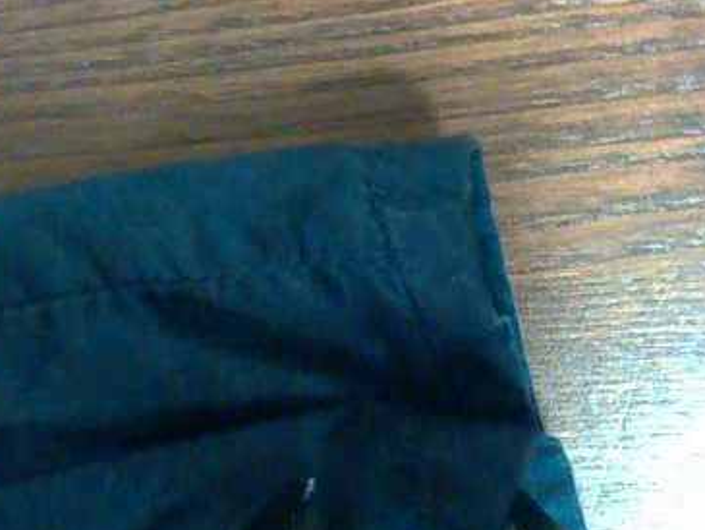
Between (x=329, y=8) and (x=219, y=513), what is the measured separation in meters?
0.081

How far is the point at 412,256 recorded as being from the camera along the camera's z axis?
0.090 m

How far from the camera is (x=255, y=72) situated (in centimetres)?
10.1

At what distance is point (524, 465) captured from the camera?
0.297ft

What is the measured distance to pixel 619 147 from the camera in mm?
92

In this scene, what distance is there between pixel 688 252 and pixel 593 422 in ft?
0.100

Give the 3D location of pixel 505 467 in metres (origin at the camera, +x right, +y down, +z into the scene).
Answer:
(0.022, 0.029, 0.088)

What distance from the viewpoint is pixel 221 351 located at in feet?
0.325

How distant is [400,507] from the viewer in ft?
0.302

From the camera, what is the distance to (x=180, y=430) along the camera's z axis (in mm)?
102

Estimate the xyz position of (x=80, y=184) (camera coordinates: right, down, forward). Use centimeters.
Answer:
(-4.2, -1.2, 10.1)

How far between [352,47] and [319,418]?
58mm

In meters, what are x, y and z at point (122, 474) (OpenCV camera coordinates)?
(-0.037, 0.034, 0.104)

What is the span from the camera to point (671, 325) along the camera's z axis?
93mm

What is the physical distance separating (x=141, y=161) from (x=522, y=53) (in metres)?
0.063

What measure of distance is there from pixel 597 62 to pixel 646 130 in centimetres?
1.2

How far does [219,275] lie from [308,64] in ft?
0.116

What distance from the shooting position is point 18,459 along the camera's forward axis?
10.7 centimetres
